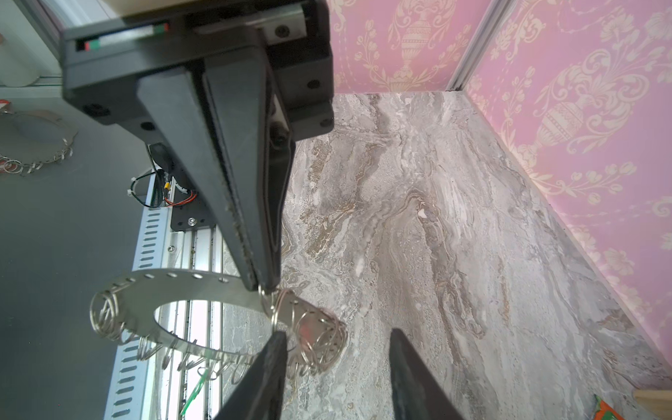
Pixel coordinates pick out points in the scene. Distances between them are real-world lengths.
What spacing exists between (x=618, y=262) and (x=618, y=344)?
5.98 inches

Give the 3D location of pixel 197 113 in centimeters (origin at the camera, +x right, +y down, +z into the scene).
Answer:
(-4.8, -3.2, 8.6)

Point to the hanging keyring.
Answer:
(172, 280)

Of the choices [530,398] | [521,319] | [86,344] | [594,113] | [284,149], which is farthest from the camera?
[594,113]

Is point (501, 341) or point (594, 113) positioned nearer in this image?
point (501, 341)

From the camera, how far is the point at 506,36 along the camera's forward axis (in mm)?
655

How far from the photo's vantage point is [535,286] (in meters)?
0.469

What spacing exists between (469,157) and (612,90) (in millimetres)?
265

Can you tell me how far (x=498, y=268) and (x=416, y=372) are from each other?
19.67 inches

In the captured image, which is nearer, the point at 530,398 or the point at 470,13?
the point at 530,398

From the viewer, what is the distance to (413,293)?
16.93 inches

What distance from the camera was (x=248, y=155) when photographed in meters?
0.089

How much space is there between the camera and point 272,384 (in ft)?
0.270

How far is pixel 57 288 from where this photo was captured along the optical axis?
36.0 cm

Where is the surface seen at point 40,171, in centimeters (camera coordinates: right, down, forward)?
(-53.0, -6.5, 44.3)

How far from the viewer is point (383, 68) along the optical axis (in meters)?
0.723

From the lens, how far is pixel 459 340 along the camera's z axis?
1.322 feet

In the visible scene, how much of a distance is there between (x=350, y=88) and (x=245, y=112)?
2.429ft
